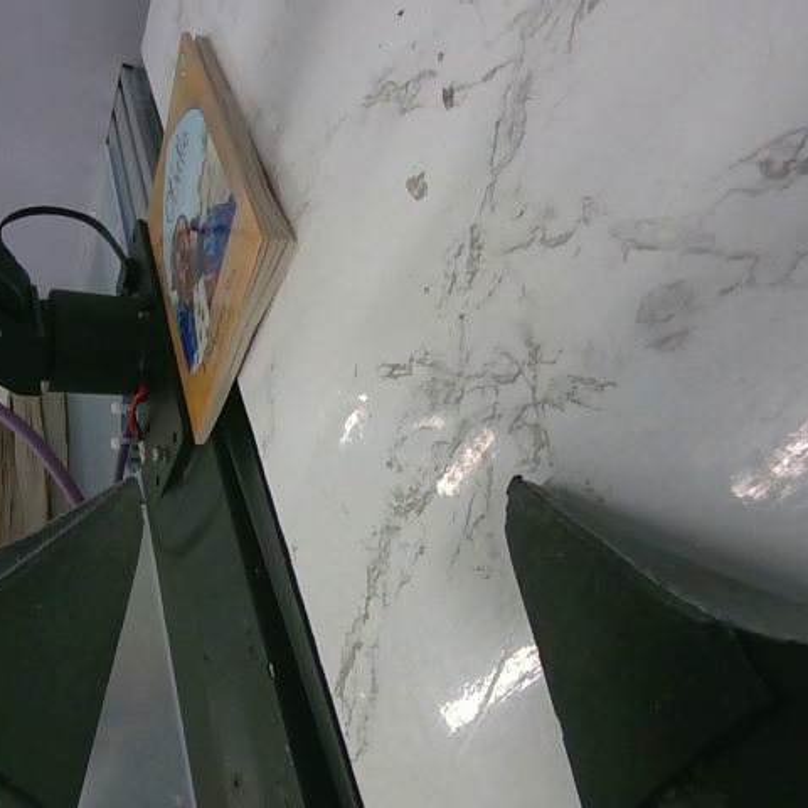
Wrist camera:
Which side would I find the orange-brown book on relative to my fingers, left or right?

For the orange-brown book, it's left.

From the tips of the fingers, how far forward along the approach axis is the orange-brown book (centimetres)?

18.5 centimetres or so.

